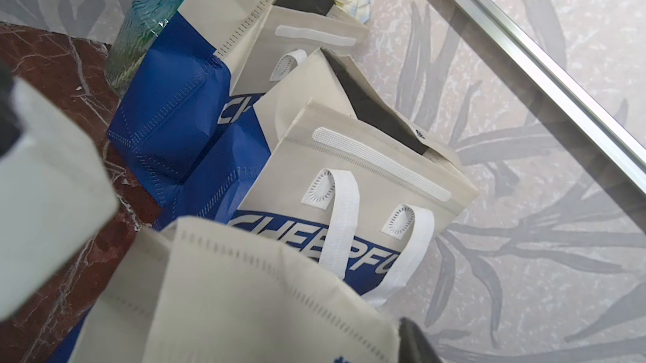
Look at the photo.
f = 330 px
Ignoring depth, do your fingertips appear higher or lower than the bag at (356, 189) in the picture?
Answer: lower
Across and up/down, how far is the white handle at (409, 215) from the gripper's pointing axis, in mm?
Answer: right 68mm, then down 90mm
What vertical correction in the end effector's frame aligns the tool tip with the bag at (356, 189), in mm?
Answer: down 46mm
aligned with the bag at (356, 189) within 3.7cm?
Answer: no
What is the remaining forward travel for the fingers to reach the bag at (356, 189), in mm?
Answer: approx. 139mm
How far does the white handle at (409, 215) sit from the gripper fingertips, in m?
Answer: approx. 0.202m
